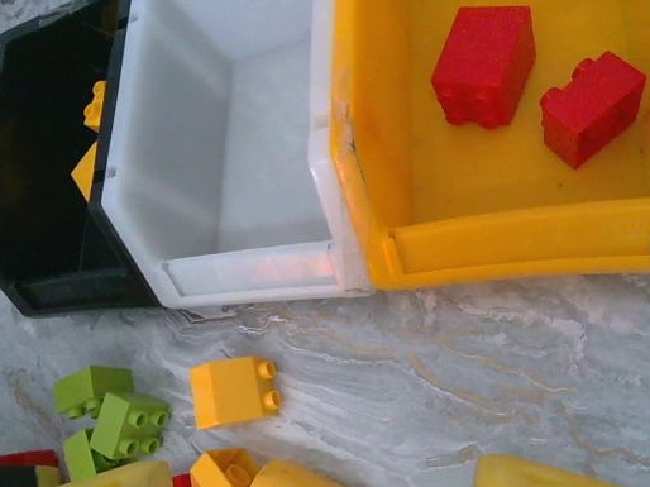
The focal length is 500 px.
Pulling the black bin at (38,289) to centre it in the picture: is the leading edge its left or right side?
right
If you were aiming the camera, would you swing it right or left to put the black bin at (38,289) dead centre?
left
